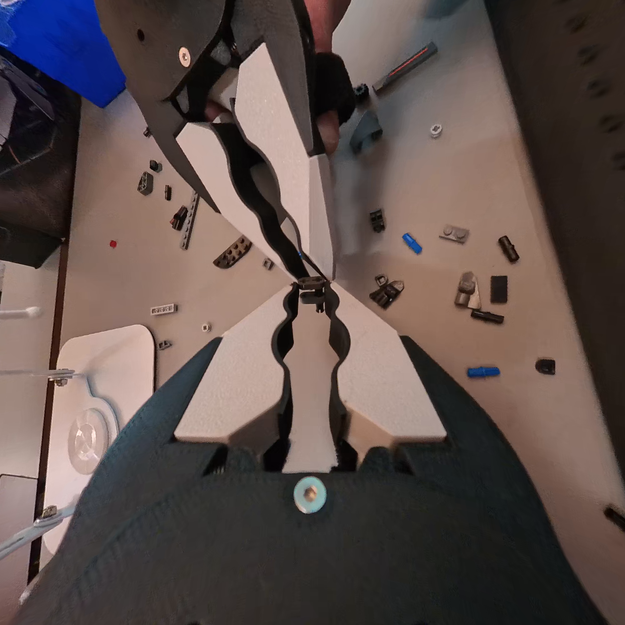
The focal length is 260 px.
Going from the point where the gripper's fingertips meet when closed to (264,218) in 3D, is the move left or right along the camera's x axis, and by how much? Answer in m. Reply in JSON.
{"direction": "left", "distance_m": 0.026}

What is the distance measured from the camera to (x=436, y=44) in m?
0.20

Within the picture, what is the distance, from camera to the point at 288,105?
0.342ft

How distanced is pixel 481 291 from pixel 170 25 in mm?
198

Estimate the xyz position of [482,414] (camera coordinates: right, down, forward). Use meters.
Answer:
(0.044, 0.027, 0.068)

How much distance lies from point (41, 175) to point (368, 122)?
0.43 m

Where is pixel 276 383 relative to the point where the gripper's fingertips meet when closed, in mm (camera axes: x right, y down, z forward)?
(-11, 36, -76)

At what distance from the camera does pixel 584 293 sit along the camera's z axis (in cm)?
13.6

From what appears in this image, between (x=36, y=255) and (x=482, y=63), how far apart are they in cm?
53.9

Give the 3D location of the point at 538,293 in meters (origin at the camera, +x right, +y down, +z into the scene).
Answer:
(0.130, -0.011, 0.151)

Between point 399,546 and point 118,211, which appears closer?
point 399,546

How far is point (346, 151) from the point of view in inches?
8.39

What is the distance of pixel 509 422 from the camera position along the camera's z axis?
0.485 feet

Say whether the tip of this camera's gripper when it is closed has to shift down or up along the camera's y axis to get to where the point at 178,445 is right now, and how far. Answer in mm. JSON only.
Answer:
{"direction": "down", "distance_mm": 47}

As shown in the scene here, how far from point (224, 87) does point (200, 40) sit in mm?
26

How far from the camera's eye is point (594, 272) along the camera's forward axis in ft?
0.43

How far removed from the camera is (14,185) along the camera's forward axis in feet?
1.05

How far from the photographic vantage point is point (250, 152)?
145mm

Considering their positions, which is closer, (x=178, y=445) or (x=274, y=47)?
(x=178, y=445)

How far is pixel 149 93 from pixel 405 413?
171mm

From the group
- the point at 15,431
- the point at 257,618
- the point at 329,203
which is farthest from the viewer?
the point at 15,431

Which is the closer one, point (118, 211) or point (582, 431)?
point (582, 431)

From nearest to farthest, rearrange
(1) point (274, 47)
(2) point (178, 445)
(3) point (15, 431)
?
(2) point (178, 445)
(1) point (274, 47)
(3) point (15, 431)

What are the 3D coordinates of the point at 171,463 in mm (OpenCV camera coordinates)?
(-31, 33, 58)

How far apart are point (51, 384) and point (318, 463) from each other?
35.9cm

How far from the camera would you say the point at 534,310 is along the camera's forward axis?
0.15 meters

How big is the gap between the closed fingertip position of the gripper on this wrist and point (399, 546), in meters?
0.12
